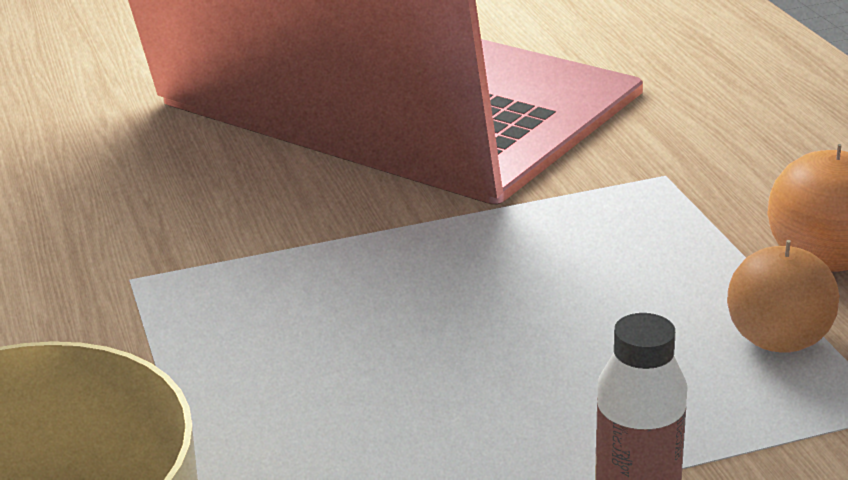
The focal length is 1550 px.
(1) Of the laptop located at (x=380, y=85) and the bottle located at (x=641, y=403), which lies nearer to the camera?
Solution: bottle
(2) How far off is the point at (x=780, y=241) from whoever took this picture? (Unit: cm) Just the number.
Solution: 99.4
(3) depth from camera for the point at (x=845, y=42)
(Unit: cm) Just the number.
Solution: 291.3
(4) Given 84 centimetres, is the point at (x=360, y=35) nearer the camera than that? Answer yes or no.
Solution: No
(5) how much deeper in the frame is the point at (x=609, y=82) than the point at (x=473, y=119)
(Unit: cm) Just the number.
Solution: 18.4
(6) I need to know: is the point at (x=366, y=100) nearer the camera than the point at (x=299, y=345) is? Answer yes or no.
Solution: No
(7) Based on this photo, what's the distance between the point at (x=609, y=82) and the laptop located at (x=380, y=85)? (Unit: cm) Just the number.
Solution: 23.3
